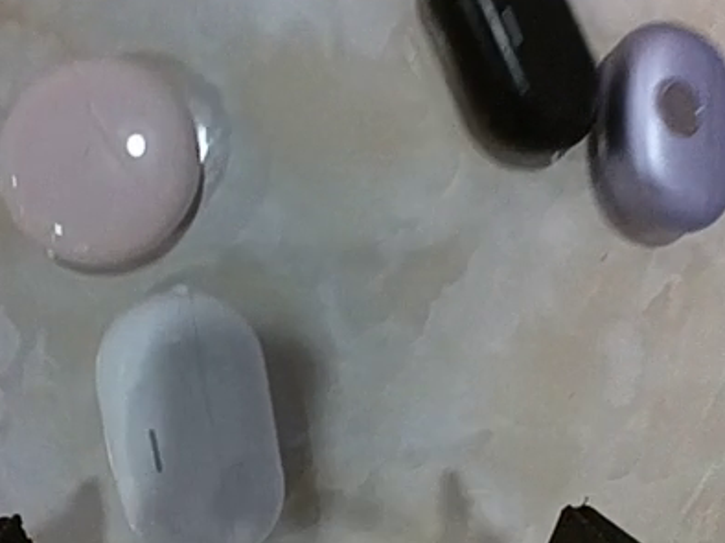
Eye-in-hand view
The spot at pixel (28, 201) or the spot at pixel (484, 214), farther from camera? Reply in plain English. In this photo, of the spot at pixel (28, 201) and the spot at pixel (484, 214), the more distant one is the spot at pixel (484, 214).
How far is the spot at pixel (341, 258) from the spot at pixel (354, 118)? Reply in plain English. Going straight from the spot at pixel (341, 258) to the spot at pixel (354, 118) covers 3.7 centimetres.
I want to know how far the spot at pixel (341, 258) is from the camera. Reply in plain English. The photo places the spot at pixel (341, 258) at a depth of 16.1 centimetres.
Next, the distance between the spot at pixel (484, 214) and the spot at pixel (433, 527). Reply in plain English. Going straight from the spot at pixel (484, 214) to the spot at pixel (433, 527) covers 8.9 centimetres.
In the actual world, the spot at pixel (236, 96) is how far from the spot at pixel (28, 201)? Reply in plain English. Between the spot at pixel (236, 96) and the spot at pixel (28, 201), the distance is 5.9 centimetres.
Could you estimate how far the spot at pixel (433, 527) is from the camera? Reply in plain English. The depth of the spot at pixel (433, 527) is 16.9 centimetres.
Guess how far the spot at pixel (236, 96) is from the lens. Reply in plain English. From the lens, the spot at pixel (236, 96) is about 15.5 centimetres away.
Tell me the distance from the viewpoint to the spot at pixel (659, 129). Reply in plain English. Seen from the camera, the spot at pixel (659, 129) lies at a depth of 15.8 centimetres.
